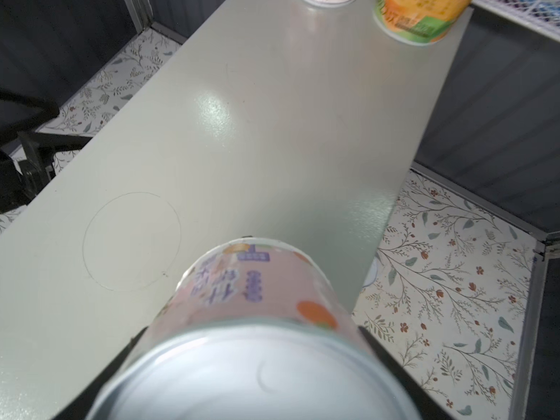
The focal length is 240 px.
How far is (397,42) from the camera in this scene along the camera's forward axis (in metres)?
0.230

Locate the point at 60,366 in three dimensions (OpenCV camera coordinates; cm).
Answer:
(-11.9, 7.9, 12.1)

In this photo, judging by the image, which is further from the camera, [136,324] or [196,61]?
[196,61]

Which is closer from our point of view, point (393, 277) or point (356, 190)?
point (356, 190)

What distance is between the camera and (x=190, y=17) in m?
0.613

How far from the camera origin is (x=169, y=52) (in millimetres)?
626

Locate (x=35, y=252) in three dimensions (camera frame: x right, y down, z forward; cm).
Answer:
(-15.1, 2.5, 13.4)

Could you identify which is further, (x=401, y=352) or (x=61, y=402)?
(x=401, y=352)

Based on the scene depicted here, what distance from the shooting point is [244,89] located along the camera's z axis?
0.193m

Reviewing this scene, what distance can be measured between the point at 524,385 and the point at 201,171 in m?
0.728

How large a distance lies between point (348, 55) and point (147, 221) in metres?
0.211

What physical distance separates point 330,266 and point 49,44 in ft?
2.517

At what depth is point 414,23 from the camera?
0.713 ft

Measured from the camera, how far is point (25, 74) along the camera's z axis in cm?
48.0

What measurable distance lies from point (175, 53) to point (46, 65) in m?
0.598

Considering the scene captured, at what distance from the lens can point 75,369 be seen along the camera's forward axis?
121mm

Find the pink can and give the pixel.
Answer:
[250, 291]

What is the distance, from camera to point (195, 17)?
1.988ft
